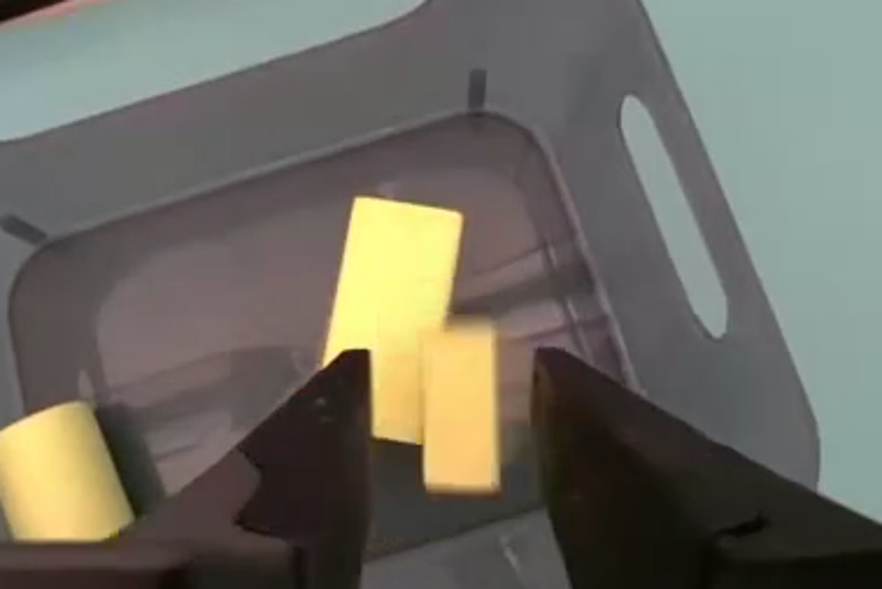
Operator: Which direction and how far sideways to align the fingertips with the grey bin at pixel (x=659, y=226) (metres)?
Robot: right: 0.073 metres
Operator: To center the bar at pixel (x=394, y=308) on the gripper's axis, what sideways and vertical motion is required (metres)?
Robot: left: 0.008 metres, then down: 0.025 metres
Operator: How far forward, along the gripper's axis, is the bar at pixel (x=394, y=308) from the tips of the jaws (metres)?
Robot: 0.085 metres
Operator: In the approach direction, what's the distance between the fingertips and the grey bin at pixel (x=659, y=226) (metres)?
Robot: 0.122 metres
